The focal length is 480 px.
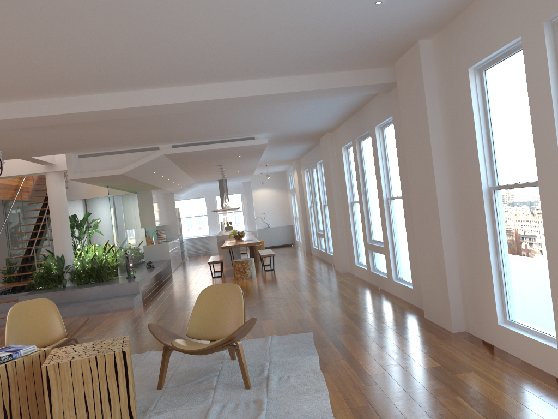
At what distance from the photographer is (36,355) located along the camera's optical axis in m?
3.56

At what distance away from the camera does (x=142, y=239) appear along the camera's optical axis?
13036 mm

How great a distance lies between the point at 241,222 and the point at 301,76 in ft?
43.7

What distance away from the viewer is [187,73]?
4.79 metres

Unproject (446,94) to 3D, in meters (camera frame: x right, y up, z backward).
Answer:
(1.54, 1.05, -4.43)

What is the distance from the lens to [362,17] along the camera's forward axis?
12.6 ft

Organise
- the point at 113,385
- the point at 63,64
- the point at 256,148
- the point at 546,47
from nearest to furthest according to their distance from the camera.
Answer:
the point at 546,47, the point at 113,385, the point at 63,64, the point at 256,148

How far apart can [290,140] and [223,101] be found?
4.43 m

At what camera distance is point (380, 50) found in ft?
15.6

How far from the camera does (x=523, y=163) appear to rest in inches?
141

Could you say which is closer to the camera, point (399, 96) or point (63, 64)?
point (63, 64)

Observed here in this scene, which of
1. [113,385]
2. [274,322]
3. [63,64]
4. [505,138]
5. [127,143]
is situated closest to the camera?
[113,385]

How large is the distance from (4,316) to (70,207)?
19.5ft

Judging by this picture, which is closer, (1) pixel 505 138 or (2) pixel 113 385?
(2) pixel 113 385

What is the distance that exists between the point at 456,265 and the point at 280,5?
9.37 feet

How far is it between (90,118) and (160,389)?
312 cm

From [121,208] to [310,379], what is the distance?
27.1 ft

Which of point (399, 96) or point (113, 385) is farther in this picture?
point (399, 96)

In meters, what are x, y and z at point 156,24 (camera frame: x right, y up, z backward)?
(-0.89, 1.34, -3.51)

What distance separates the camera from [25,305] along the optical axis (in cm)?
492

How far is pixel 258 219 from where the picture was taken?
701 inches

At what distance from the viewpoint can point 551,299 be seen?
3.39m

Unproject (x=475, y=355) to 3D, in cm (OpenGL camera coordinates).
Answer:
(160, -118, -392)
